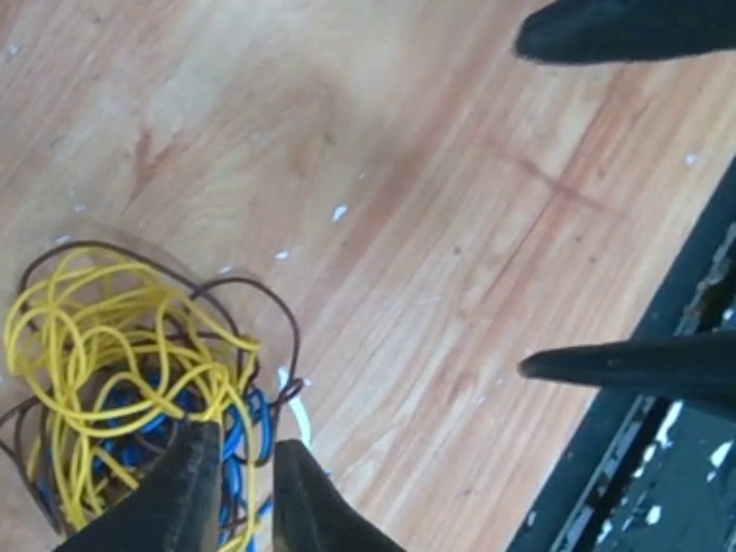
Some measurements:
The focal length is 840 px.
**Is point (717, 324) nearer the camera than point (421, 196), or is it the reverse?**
point (421, 196)

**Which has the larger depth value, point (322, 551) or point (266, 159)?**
point (266, 159)

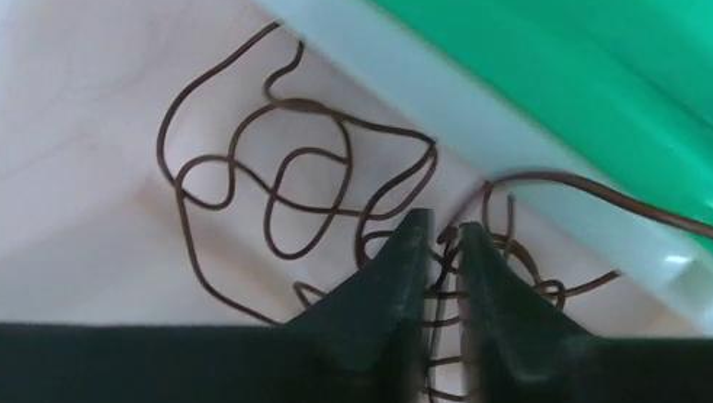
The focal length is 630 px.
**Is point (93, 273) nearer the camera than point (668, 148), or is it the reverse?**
point (668, 148)

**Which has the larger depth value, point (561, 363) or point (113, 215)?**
point (113, 215)

